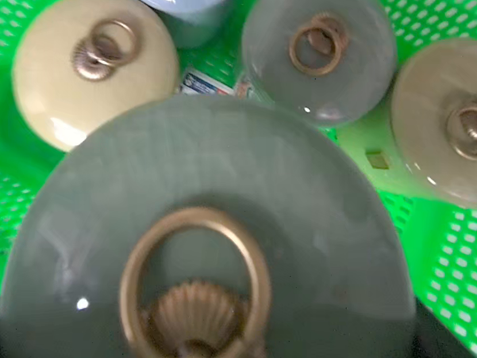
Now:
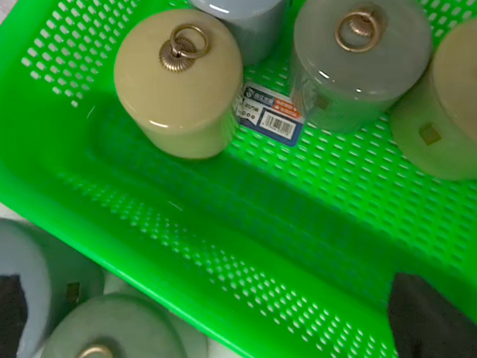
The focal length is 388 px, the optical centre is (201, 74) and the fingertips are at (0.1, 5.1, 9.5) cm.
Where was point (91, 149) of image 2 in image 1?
out of view
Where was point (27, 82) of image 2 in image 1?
out of view
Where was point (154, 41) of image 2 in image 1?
[67, 37]
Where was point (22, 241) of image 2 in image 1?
out of view
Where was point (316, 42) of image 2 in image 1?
[267, 54]
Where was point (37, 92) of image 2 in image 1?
out of view
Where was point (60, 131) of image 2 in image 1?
out of view
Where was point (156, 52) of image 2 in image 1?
[68, 53]
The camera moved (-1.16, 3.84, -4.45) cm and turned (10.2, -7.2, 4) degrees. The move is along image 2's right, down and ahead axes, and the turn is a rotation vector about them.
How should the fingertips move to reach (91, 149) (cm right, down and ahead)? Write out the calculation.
Match in image 1: out of view, so can't triangulate
Depth ≈ 29.9 cm
Right of the camera ≈ -8.5 cm
Down from the camera ≈ 5.4 cm
Offset = (right, down, depth) - fingertips = (-8.5, 5.4, 29.9) - (0.1, 5.1, 9.5) = (-8.6, 0.3, 20.4) cm
Between the fingers? no
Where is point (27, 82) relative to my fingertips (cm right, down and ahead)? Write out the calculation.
Match in image 1: out of view, so can't triangulate
Depth ≈ 25.0 cm
Right of the camera = (x - centre x) · depth / focal length = (27 - 201) · 25.0 / 388 = -11.2 cm
Down from the camera = (y - centre y) · depth / focal length = (82 - 74) · 25.0 / 388 = 0.5 cm
Offset = (right, down, depth) - fingertips = (-11.2, 0.5, 25.0) - (0.1, 5.1, 9.5) = (-11.3, -4.6, 15.5) cm
Between the fingers? no
